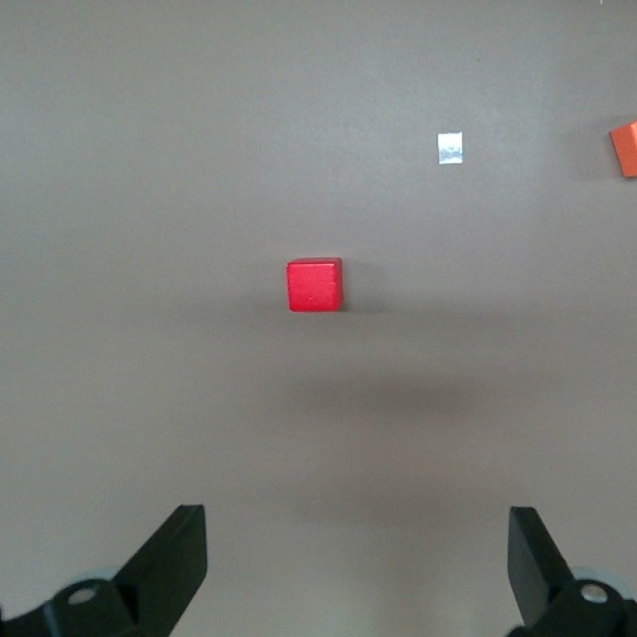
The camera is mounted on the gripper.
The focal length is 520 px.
Question: Left of the end effector or right of it, where's the red block located at (x=315, y=279)? Answer in a sentence.
Answer: Relative to the end effector, the red block located at (x=315, y=279) falls on the left.

Question: Robot self-check: advance 10 inches in gripper direction; still short of the red block located at (x=315, y=279)? (yes/no)
Answer: yes

Question: Teleop check: in the wrist view, should I jog up or down to line up with the red block located at (x=315, y=279), and how far? Answer in a sentence.
Answer: Looking through the wrist camera, the vertical separation between the gripper's forward line and the red block located at (x=315, y=279) is 3.0 inches up.

